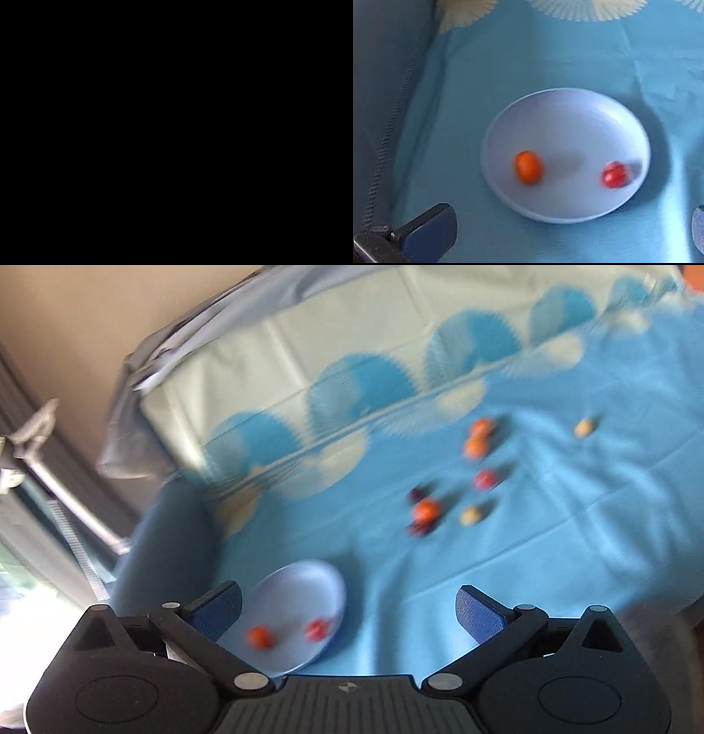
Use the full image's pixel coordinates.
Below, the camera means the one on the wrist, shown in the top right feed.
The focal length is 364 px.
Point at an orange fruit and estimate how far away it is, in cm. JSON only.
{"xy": [528, 166], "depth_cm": 38.4}
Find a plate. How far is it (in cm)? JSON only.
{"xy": [510, 131], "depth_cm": 43.4}
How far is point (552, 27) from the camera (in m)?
0.60
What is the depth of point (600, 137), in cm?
44.1
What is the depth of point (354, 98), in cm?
34.3
